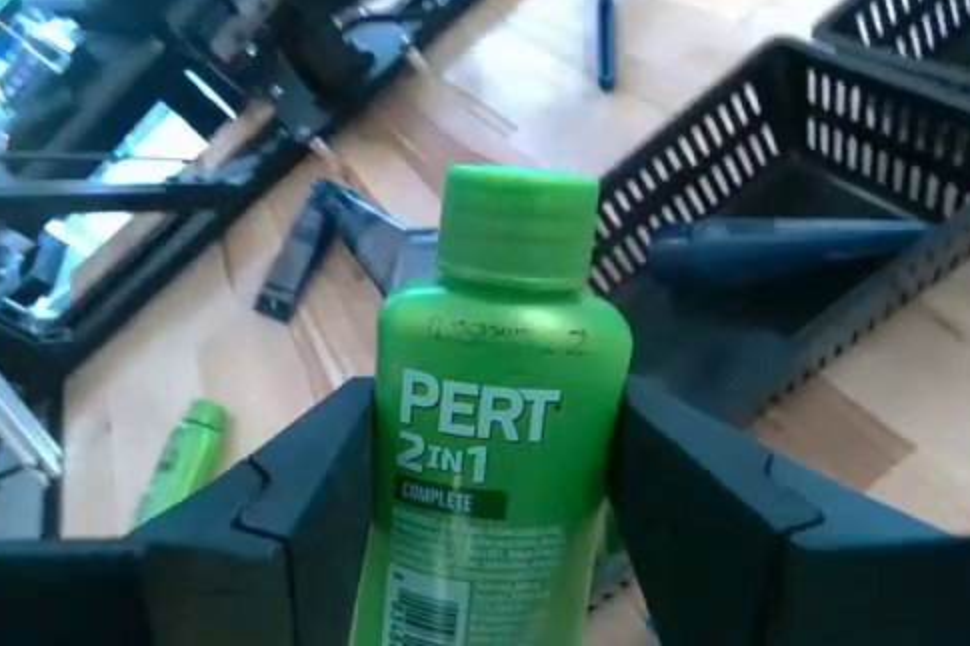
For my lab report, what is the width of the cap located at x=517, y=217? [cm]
2.1 cm
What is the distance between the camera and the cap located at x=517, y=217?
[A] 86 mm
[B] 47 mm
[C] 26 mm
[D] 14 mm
A
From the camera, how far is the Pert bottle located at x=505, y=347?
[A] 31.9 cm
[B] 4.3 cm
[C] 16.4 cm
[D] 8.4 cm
D
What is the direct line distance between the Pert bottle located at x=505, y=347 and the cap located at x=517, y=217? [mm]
17 mm
